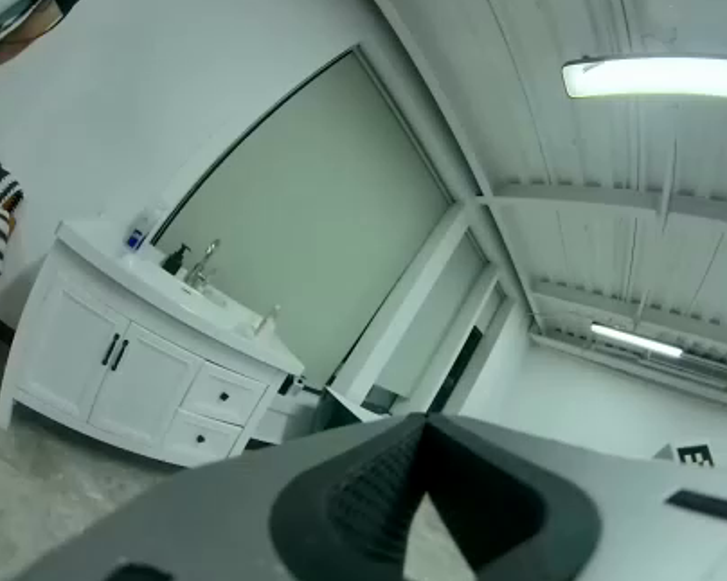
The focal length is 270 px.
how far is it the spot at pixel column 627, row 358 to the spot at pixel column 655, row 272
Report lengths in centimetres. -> Around 208.1cm
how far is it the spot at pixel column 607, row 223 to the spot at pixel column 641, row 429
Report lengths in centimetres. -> Around 310.2cm
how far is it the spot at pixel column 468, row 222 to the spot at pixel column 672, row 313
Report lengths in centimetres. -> Around 256.4cm
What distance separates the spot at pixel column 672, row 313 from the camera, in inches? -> Around 69.6in
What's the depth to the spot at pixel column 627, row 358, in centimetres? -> Around 268.1cm
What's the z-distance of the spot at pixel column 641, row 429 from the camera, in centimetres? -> Around 227.0cm
